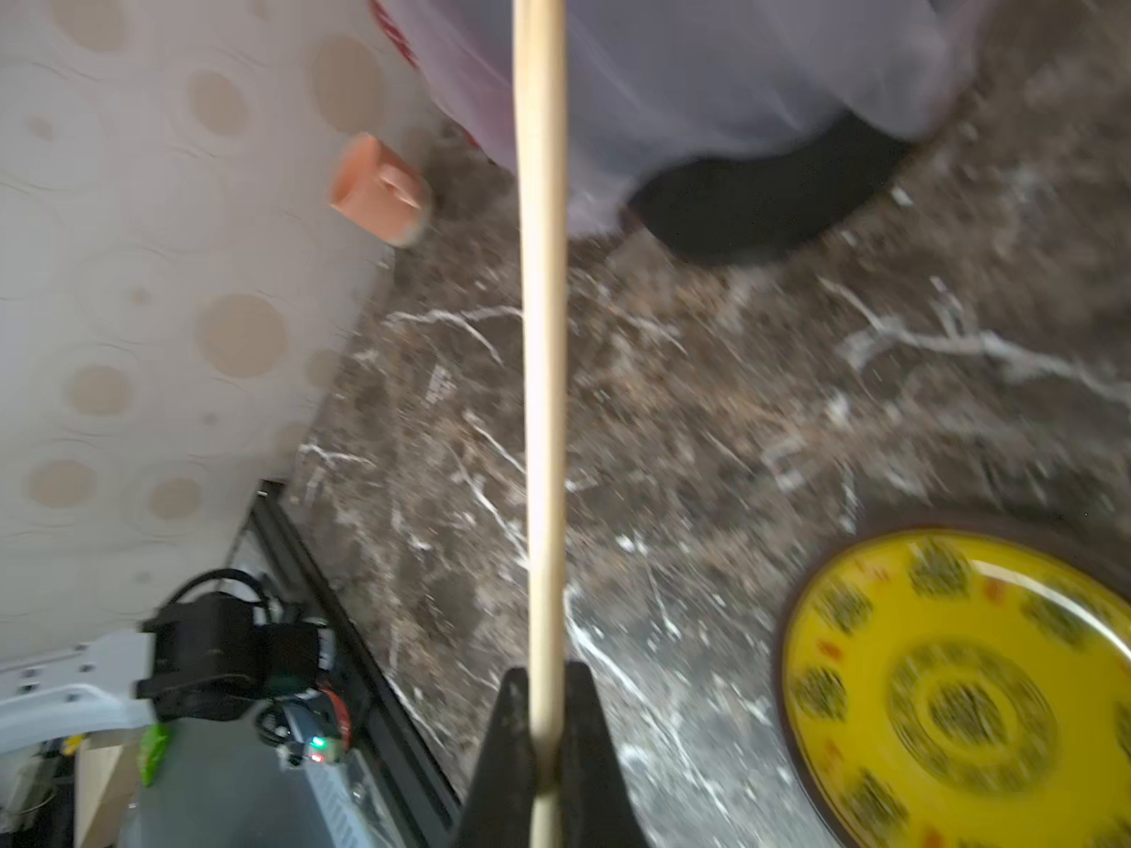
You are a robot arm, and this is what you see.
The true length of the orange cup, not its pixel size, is 12.3 cm.
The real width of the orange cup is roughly 8.5 cm.
